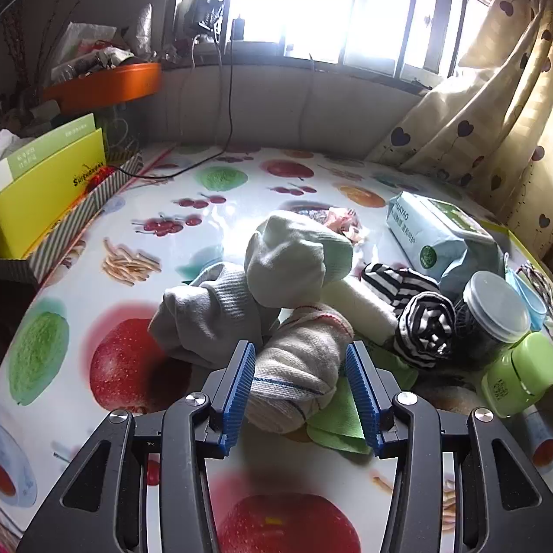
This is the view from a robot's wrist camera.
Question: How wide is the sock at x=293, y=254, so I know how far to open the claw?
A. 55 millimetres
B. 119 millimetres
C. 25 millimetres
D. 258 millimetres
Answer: A. 55 millimetres

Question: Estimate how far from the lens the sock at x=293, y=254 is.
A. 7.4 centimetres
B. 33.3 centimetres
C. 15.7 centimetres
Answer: C. 15.7 centimetres

